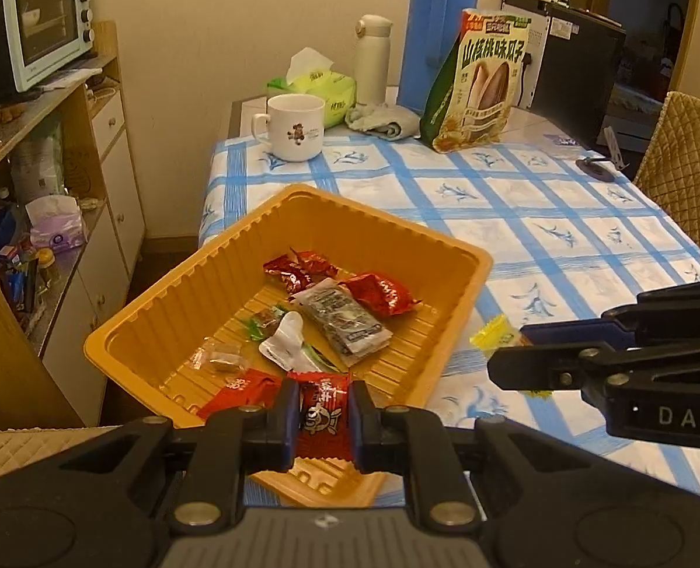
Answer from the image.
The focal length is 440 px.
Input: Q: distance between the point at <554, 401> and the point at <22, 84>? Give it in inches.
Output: 42.7
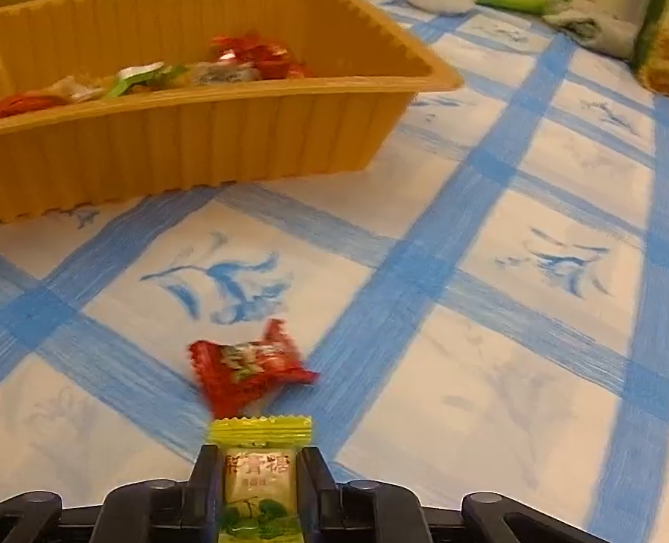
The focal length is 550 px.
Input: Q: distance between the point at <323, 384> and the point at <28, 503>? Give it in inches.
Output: 5.1
